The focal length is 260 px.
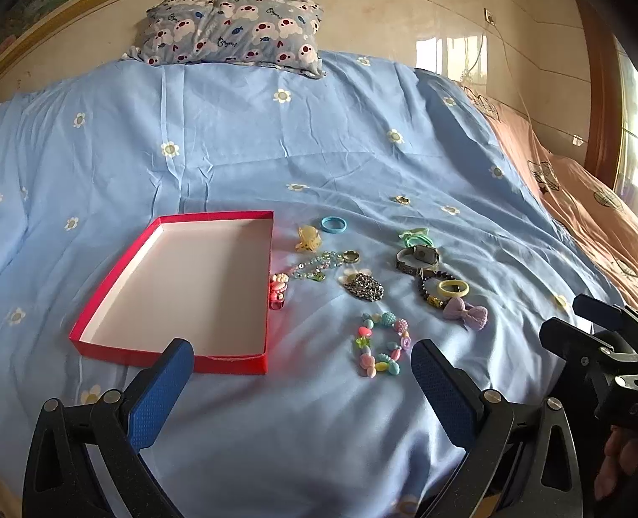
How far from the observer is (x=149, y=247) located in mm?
357

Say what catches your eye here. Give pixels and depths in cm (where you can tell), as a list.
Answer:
- pastel bead bracelet (382, 344)
- blue bedsheet (273, 151): 59.9 cm
- red box (176, 285): 28.9 cm

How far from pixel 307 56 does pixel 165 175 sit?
0.494 meters

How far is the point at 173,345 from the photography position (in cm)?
9.2

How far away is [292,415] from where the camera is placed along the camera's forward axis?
163mm

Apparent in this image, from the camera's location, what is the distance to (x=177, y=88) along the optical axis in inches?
19.30

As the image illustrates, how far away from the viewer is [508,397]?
0.168 m

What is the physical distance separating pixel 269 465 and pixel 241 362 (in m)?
0.084

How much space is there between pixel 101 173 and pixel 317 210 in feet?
1.837

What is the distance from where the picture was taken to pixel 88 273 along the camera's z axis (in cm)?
30.0

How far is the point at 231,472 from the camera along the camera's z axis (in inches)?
4.83

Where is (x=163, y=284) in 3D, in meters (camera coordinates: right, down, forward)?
(-0.198, 0.031, 0.288)

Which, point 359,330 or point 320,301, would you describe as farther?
point 320,301

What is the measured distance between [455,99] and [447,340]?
0.850m

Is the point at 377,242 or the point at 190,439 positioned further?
the point at 377,242

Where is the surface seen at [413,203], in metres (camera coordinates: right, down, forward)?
(0.200, -0.117, 0.514)

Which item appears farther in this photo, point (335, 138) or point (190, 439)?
point (335, 138)

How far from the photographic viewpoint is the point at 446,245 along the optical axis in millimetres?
376
